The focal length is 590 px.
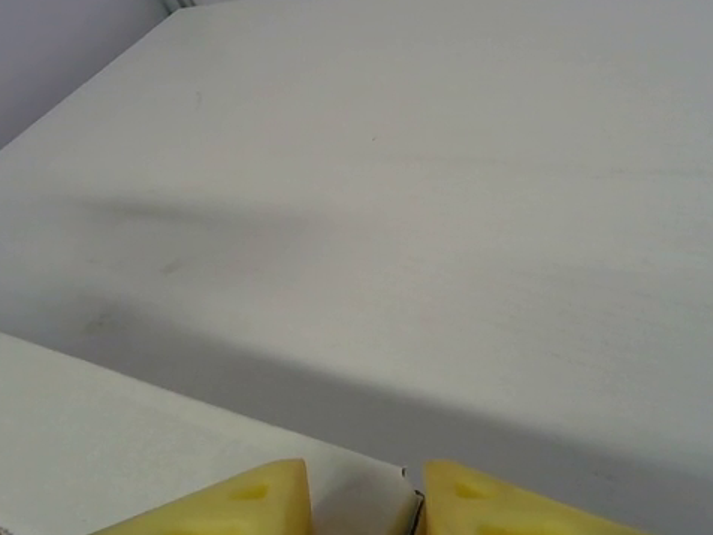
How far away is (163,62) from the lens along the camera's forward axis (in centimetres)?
60.8

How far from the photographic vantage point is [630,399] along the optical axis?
195mm

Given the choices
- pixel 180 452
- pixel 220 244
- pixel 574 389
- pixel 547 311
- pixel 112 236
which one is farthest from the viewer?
pixel 112 236

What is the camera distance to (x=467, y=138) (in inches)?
12.90

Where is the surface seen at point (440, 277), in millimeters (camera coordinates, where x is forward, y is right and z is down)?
(261, 37, 4)

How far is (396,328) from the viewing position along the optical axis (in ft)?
0.82

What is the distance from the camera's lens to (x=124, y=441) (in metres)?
0.13

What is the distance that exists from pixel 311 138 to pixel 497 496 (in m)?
0.33

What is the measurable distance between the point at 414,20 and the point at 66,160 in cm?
32.1

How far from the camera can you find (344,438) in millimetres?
220

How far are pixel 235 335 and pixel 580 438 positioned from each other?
16.0 centimetres

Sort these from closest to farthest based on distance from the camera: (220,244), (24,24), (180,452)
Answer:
(180,452), (220,244), (24,24)

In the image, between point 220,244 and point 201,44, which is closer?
point 220,244

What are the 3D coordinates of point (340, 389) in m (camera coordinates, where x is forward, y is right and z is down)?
(0.237, -0.007, 0.049)

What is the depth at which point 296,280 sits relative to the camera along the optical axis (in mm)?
293

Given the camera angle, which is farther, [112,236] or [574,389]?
[112,236]

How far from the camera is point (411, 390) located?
225mm

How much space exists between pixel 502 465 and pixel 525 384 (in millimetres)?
32

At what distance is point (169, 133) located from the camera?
1.543 feet

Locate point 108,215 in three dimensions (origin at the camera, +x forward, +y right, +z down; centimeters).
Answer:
(40.9, -17.5, -3.6)

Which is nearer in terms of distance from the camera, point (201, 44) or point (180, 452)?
point (180, 452)

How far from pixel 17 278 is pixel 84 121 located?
230mm

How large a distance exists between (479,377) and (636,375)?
0.176 ft
